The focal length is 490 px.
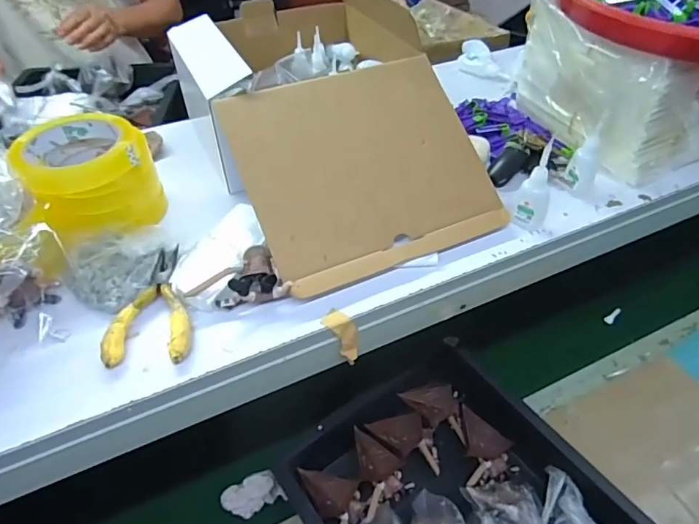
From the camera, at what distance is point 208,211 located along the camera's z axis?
518 mm

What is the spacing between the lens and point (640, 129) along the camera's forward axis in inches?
19.71

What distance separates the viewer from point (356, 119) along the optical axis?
507 millimetres

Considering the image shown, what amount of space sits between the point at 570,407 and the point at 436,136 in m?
0.508

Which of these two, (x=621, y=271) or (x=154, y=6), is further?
(x=154, y=6)

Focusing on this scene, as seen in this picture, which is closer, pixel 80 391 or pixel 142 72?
pixel 80 391

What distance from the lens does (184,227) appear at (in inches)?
19.57

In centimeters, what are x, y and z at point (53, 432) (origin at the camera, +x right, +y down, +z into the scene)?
(-20.9, 12.0, 35.2)

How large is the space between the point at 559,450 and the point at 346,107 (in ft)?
1.619

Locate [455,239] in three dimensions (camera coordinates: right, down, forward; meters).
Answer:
(0.104, -0.022, 0.477)

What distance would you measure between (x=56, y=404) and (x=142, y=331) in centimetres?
7.9

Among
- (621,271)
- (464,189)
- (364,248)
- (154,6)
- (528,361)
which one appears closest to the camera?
(364,248)

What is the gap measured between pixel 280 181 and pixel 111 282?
0.563ft

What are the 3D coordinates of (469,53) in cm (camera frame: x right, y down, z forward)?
(18.9, -32.8, 76.1)

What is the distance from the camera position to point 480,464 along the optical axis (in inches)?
26.12

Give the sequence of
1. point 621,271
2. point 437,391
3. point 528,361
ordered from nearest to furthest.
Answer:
1. point 437,391
2. point 528,361
3. point 621,271

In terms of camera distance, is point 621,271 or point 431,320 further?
point 621,271

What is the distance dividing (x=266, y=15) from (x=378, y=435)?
583mm

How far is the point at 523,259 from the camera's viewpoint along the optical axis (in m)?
0.481

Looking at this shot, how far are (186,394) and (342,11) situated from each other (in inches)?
21.62

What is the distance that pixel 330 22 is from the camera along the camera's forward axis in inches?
26.76

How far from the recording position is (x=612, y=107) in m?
0.502

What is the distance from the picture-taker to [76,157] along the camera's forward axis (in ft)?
1.657
